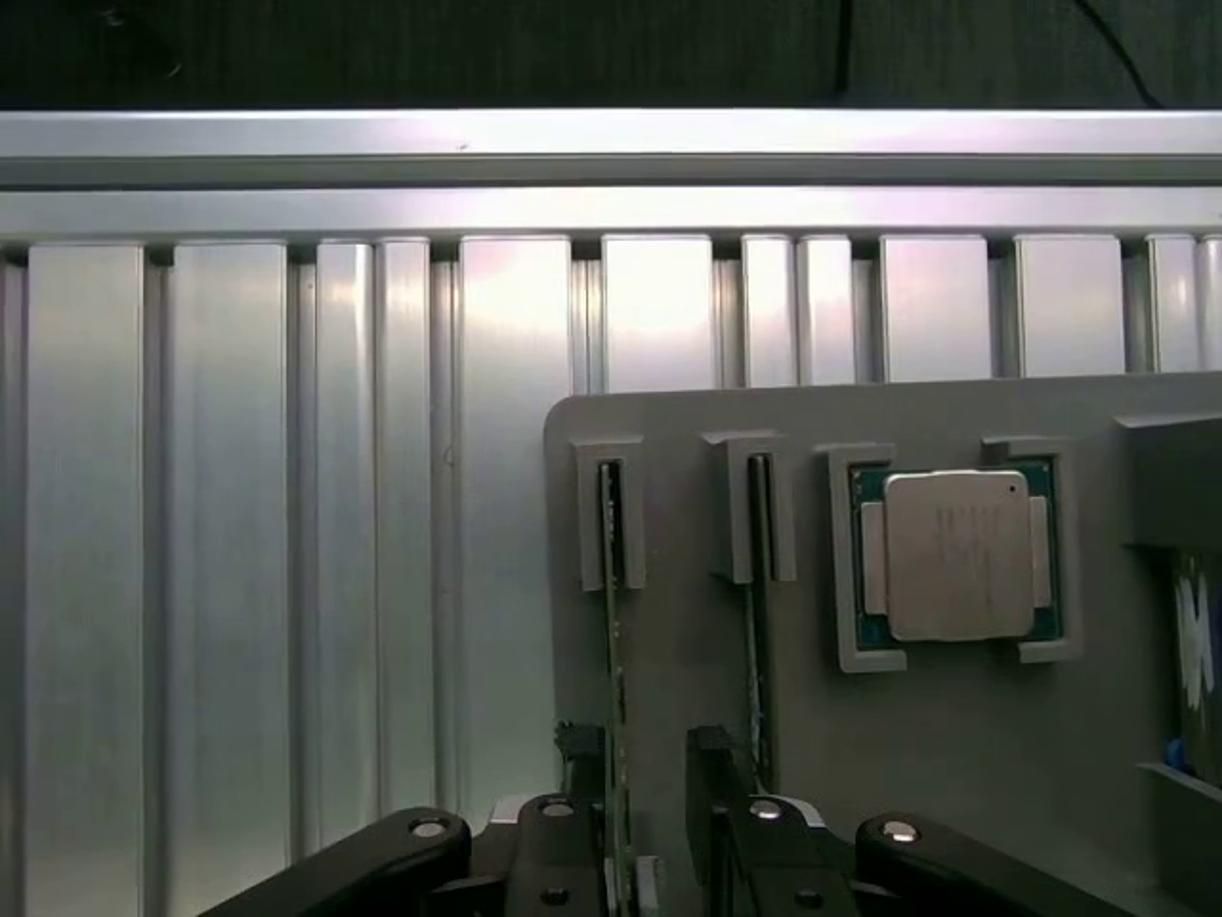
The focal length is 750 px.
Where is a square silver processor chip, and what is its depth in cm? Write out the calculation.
Position in the image: (957, 524)
Edge pixels: (957, 470), (960, 640)
Apparent size = √((960 − 957)² + (640 − 470)²) = 170 px
Physical size ≈ 4.3 cm
Depth = focal length × physical size / apparent size = 750 × 4.3 / 170 = 19.0 cm
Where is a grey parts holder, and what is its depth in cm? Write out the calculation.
Position in the image: (1016, 753)
Edge pixels: (554, 643), (1173, 643)
Apparent size = 1173 − 554 = 619 px
Physical size ≈ 17.1 cm
Depth = focal length × physical size / apparent size = 750 × 17.1 / 619 = 20.7 cm
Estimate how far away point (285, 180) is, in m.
0.211
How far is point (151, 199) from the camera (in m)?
0.208
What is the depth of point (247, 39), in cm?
105.3
